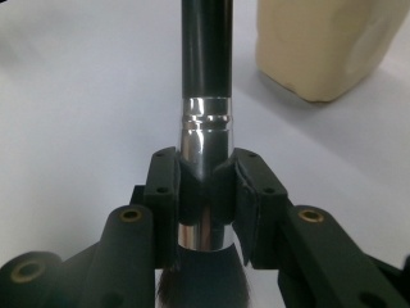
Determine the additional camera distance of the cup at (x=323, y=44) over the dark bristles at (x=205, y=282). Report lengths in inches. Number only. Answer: 4.1
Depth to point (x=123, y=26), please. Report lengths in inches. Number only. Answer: 13.0
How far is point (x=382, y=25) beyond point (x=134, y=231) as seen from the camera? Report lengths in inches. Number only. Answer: 4.9
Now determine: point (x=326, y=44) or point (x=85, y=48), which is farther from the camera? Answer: point (x=85, y=48)
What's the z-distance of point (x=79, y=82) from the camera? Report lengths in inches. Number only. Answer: 11.1
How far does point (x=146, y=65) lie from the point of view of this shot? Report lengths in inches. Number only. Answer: 11.2
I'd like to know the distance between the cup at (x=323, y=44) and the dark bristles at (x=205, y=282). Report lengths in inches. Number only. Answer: 6.5
